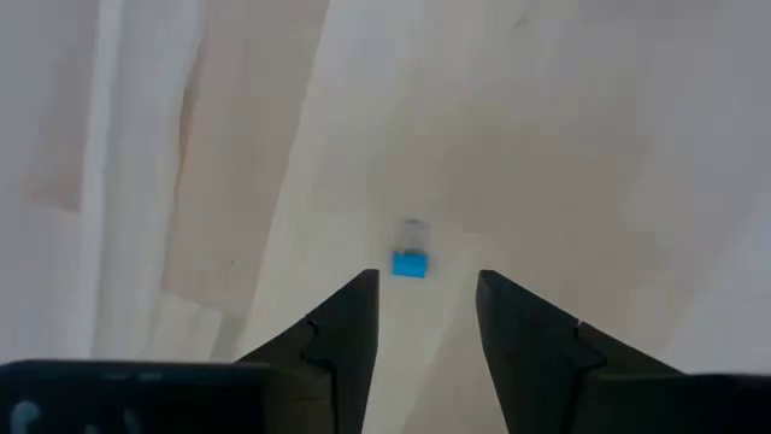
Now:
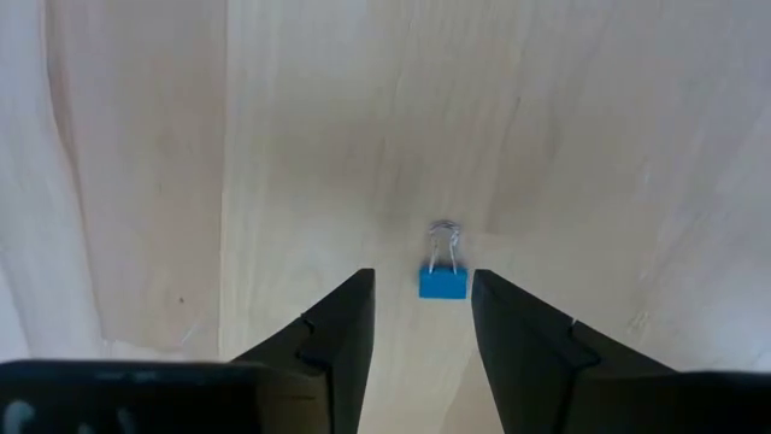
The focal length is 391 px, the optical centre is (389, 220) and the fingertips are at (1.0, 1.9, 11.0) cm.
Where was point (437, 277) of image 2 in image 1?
[406, 259]
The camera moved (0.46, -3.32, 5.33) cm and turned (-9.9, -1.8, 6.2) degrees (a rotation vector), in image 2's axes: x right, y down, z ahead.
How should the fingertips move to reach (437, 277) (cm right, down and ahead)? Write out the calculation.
In image 1: (406, 259)
Lens distortion: small
Without the rotation = (406, 259) rotated by (9.9, 1.8, -6.2) degrees = (419, 189)
Disparity in y = 189 - 277 = -88 px
Pixels from centre = 189 - 220 = -31 px
Depth = (focal length * move down - pixels from centre * move ahead) / disparity = (391 * (-3.32) - (-31) * 5.33) / (-88) = (-1298.12 - (-165.23)) / (-88) = -1132.89 / (-88) = 12.9 cm
Right of the camera = (x - centre x) * depth / focal length = (437 - 389) * 12.9 / 391 = 1.6 cm
Down from the camera = (y - centre y) * depth / focal length = (277 - 220) * 12.9 / 391 = 1.9 cm
From the fingertips = (right, down, depth) - fingertips = (1.6, 1.9, 12.9) - (1.0, 1.9, 11.0) = (0.6, 0.0, 1.9) cm
Between the fingers? no
